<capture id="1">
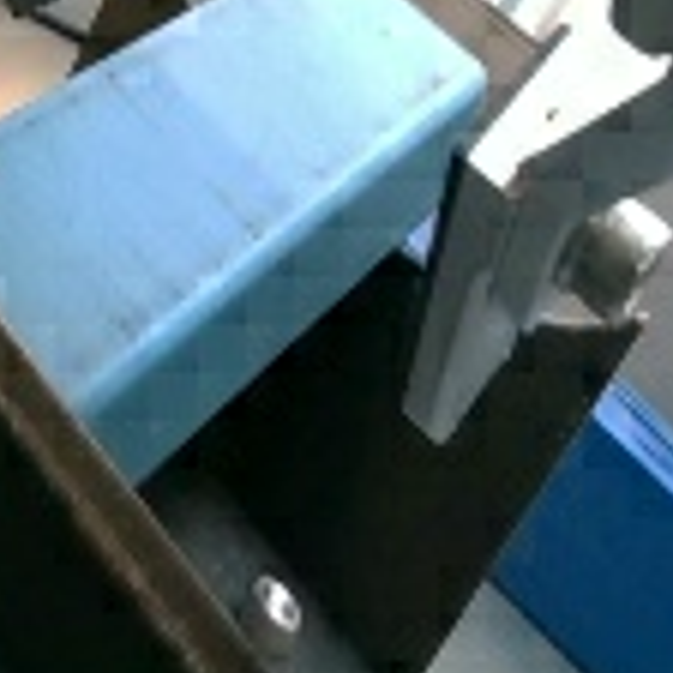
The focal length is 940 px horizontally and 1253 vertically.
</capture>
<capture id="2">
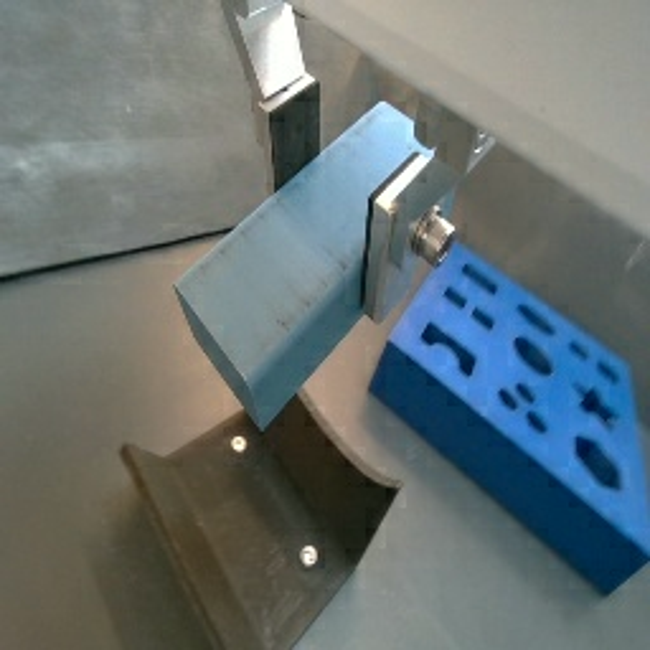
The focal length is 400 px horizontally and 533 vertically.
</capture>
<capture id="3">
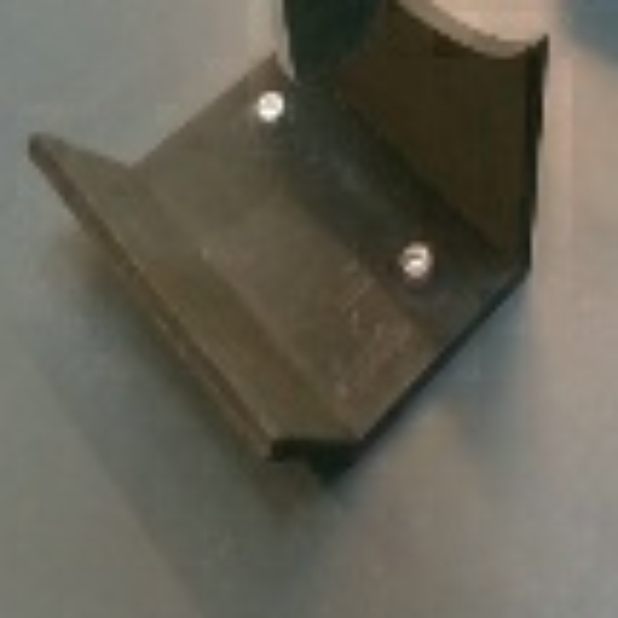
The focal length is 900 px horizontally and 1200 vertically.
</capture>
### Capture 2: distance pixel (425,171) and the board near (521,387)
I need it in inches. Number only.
12.3

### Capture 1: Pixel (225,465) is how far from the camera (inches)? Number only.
7.5

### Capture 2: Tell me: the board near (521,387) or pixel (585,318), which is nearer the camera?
board near (521,387)

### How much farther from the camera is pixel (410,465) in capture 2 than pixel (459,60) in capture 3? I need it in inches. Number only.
2.8

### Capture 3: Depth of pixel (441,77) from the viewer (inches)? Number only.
10.9

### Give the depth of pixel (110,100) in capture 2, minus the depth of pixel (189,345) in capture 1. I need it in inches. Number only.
9.9

